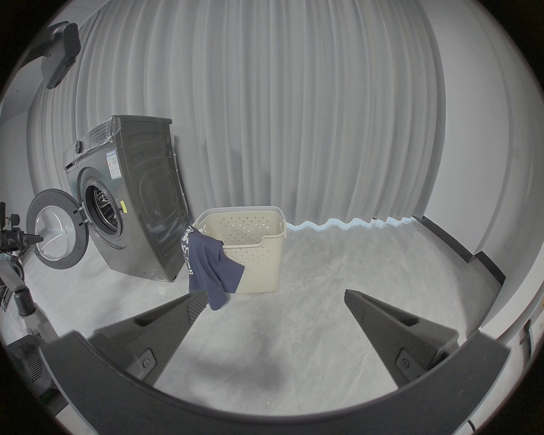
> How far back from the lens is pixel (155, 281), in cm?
Somewhere near 67.5 cm.
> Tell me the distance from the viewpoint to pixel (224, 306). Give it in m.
About 0.597 m from the camera.
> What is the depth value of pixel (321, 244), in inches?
Its depth is about 39.3 in.
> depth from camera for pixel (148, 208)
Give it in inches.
It's roughly 21.3 in from the lens.
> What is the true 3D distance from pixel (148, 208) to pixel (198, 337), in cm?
Best guess: 59.8 cm.
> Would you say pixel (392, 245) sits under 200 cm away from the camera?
Yes
